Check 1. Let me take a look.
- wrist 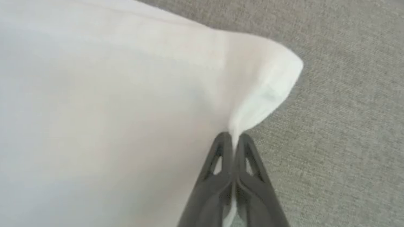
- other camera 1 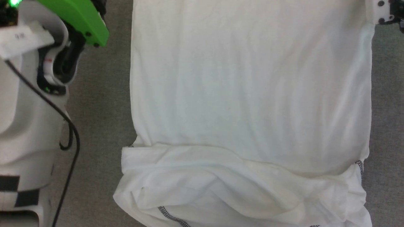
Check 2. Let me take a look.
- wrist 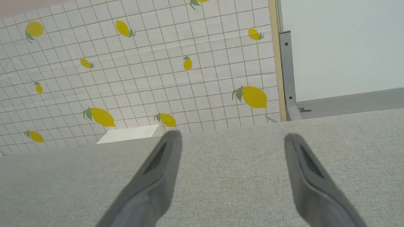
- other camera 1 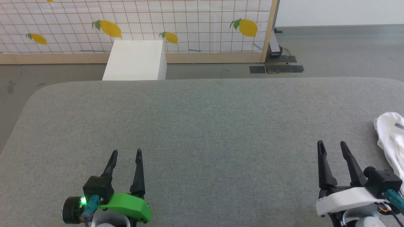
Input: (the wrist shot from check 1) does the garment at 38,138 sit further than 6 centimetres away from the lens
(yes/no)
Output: Yes.
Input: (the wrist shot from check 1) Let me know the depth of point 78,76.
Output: About 11.4 centimetres.
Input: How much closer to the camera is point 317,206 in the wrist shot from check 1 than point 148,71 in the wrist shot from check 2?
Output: 83.7 centimetres.
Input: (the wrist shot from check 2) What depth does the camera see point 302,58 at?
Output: About 99.9 centimetres.
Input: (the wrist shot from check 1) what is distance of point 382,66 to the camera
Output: About 12.0 centimetres.
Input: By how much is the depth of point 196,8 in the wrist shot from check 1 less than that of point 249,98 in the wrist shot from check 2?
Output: 80.7 centimetres.
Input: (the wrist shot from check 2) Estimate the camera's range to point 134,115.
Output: About 104.6 centimetres.
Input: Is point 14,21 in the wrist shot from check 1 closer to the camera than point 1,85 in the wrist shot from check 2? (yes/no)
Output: Yes.
